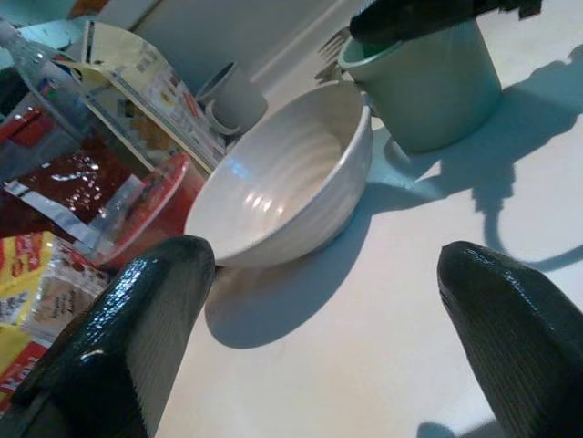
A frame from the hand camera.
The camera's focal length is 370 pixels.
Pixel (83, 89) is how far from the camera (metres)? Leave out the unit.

0.422

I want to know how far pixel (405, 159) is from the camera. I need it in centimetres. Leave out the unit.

27.6

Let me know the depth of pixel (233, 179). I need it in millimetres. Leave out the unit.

327

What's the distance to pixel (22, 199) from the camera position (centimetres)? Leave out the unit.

34.9

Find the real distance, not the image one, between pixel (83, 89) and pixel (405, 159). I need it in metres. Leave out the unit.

0.372

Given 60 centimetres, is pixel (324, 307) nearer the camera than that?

yes

